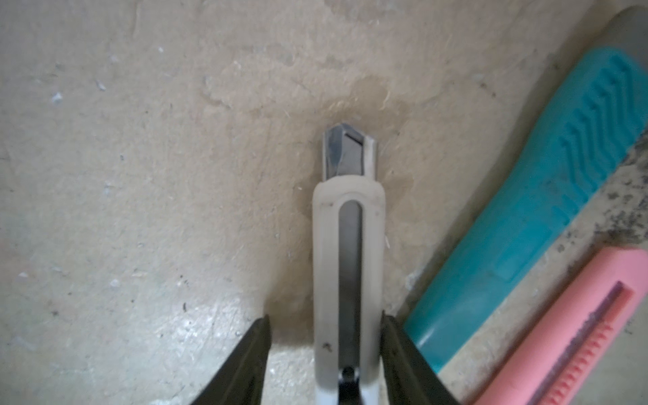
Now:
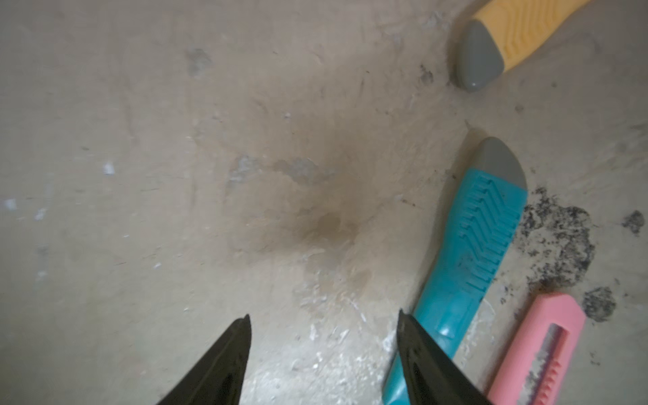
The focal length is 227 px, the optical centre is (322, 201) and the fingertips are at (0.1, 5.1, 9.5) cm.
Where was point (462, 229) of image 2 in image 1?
[566, 133]
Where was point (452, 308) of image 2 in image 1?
[521, 241]
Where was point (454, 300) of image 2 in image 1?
[526, 231]
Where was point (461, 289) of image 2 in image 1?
[539, 218]
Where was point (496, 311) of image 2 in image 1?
[550, 259]
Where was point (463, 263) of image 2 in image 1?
[553, 182]
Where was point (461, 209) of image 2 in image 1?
[572, 104]
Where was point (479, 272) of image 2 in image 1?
[569, 197]
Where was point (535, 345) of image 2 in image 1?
[592, 303]
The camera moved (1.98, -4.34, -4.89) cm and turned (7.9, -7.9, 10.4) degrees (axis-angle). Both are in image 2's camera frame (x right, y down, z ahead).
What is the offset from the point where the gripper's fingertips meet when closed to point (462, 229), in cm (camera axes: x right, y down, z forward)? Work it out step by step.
In image 1: (566, 133)
Lens distortion: small
Without the rotation = (566, 133) rotated by (-7.9, 7.9, -10.4) degrees = (613, 107)
Shift in x = 613 − 462 = 151 px
Pixels from centre = 613 − 322 = 291 px
Depth = (focal length × move right − pixels from centre × move ahead) / shift = (227 × 1.98 − 291 × (-4.89)) / 151 = (449.46 − (-1422.99)) / 151 = 1872.45 / 151 = 12.4 cm
Right of the camera = (x − centre x) × depth / focal length = (462 − 322) × 12.4 / 227 = 7.6 cm
Down from the camera = (y − centre y) × depth / focal length = (229 − 201) × 12.4 / 227 = 1.5 cm
Offset = (right, down, depth) − fingertips = (7.6, 1.5, 12.4) − (0.1, 5.1, 9.5) = (7.5, -3.6, 2.9) cm
Is that point where the fingertips would close? no
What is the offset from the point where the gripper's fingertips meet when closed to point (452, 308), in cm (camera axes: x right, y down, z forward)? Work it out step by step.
In image 1: (521, 241)
Lens distortion: small
Without the rotation = (521, 241) rotated by (-7.9, 7.9, -10.4) degrees = (599, 236)
Shift in x = 599 − 452 = 147 px
Pixels from centre = 599 − 322 = 277 px
Depth = (focal length × move right − pixels from centre × move ahead) / shift = (227 × 1.98 − 277 × (-4.89)) / 147 = (449.46 − (-1354.53)) / 147 = 1803.99 / 147 = 12.3 cm
Right of the camera ≈ 7.1 cm
Down from the camera ≈ 5.3 cm
Offset = (right, down, depth) − fingertips = (7.1, 5.3, 12.3) − (0.1, 5.1, 9.5) = (7.0, 0.2, 2.8) cm
Is that point where the fingertips would close? no
